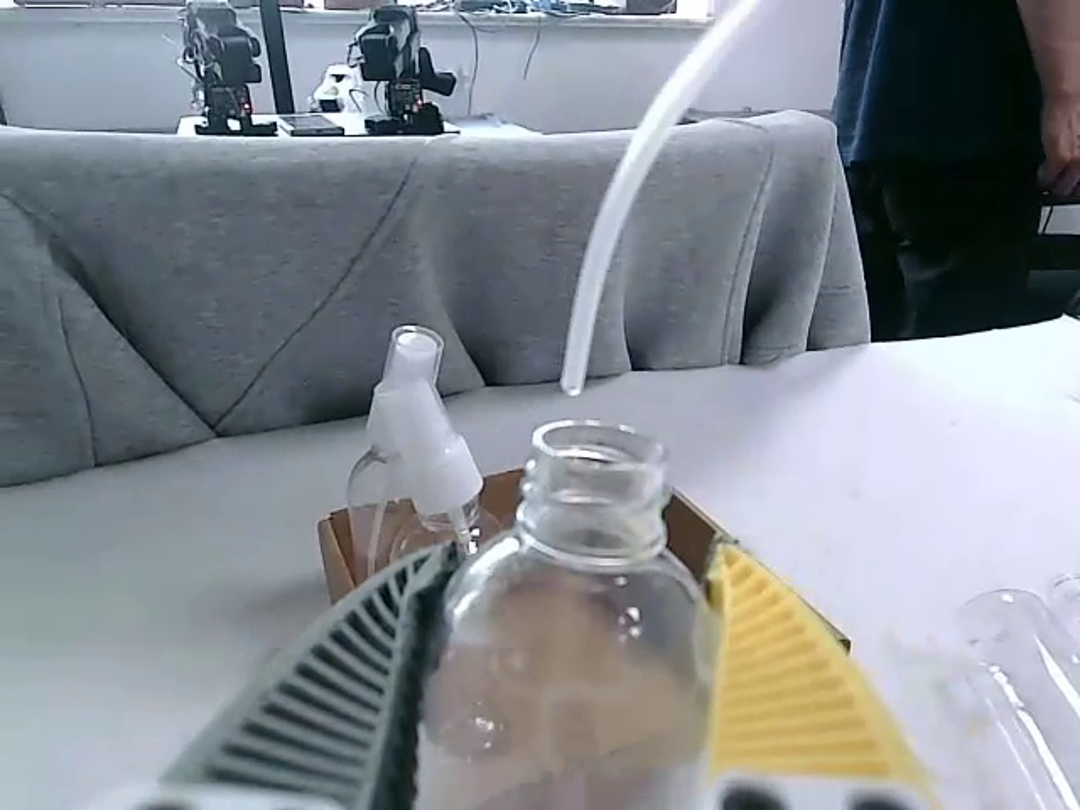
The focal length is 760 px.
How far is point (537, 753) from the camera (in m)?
0.102
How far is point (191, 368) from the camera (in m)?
0.459
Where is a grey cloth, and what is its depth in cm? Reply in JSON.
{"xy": [199, 287], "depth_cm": 41.4}
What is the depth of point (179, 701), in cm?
33.7
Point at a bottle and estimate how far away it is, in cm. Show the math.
Location: (567, 692)
Opposite edges: (443, 613), (718, 622)
Apparent span = sqrt((718 - 443)^2 + (622 - 613)^2) = 275 px
Actual span ≈ 3.9 cm
Depth = focal length * actual span / apparent span = 760 * 3.9 / 275 = 10.8 cm
